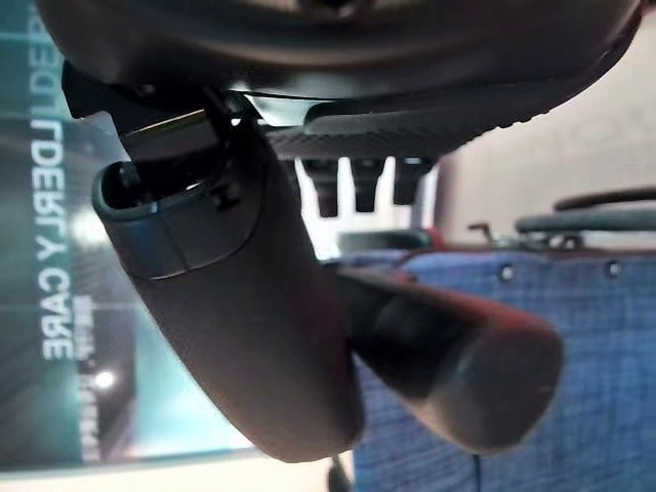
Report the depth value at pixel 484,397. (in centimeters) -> 7.0 cm
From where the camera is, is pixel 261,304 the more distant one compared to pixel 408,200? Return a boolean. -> false
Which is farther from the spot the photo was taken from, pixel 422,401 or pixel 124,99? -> pixel 422,401
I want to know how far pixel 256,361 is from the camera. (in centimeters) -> 7.2 cm
